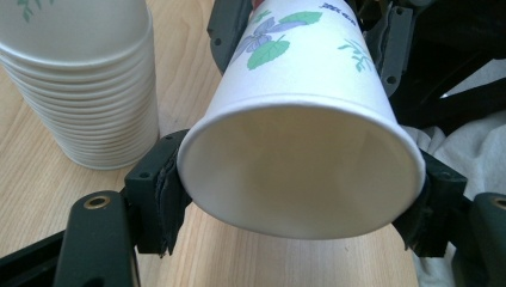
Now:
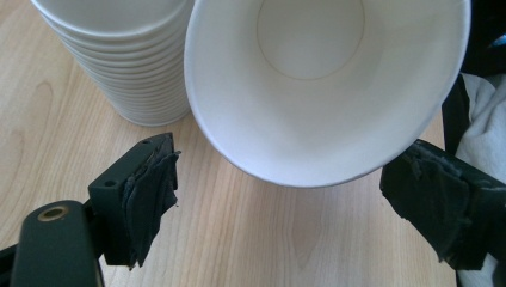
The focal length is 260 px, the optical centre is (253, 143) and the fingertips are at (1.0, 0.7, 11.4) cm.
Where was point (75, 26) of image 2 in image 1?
[20, 52]
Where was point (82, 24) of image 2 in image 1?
[29, 50]
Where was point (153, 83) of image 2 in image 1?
[105, 119]
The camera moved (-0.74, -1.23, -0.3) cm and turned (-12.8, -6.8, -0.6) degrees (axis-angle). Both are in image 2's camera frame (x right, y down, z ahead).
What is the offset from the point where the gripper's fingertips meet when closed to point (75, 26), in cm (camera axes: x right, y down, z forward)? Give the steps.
Same point in image 1: (20, 52)
Lens distortion: small
Without the rotation = (20, 52) rotated by (12.8, 6.8, 0.6) degrees = (51, -9)
Shift in y = -9 - 26 = -35 px
Pixels from centre = -9 - 143 = -152 px
Depth = (focal length * move down - pixels from centre * move ahead) / shift = (260 * (-1.23) - (-152) * (-0.3)) / (-35) = (-319.8 - 45.6) / (-35) = -365.4 / (-35) = 10.4 cm
Right of the camera = (x - centre x) * depth / focal length = (75 - 253) * 10.4 / 260 = -7.1 cm
Down from the camera = (y - centre y) * depth / focal length = (26 - 143) * 10.4 / 260 = -4.7 cm
Offset = (right, down, depth) - fingertips = (-7.1, -4.7, 10.4) - (1.0, 0.7, 11.4) = (-8.1, -5.4, -1.0) cm
Between the fingers? no
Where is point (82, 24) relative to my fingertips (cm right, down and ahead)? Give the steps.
Same point in image 1: (29, 50)
Lens distortion: small
Without the rotation = (29, 50) rotated by (12.8, 6.8, 0.6) degrees = (59, -12)
Shift in y = -12 - 24 = -36 px
Pixels from centre = -12 - 143 = -155 px
Depth = (focal length * move down - pixels from centre * move ahead) / shift = (260 * (-1.23) - (-155) * (-0.3)) / (-36) = (-319.8 - 46.5) / (-36) = -366.3 / (-36) = 10.2 cm
Right of the camera = (x - centre x) * depth / focal length = (82 - 253) * 10.2 / 260 = -6.7 cm
Down from the camera = (y - centre y) * depth / focal length = (24 - 143) * 10.2 / 260 = -4.7 cm
Offset = (right, down, depth) - fingertips = (-6.7, -4.7, 10.2) - (1.0, 0.7, 11.4) = (-7.7, -5.4, -1.2) cm
Between the fingers? no
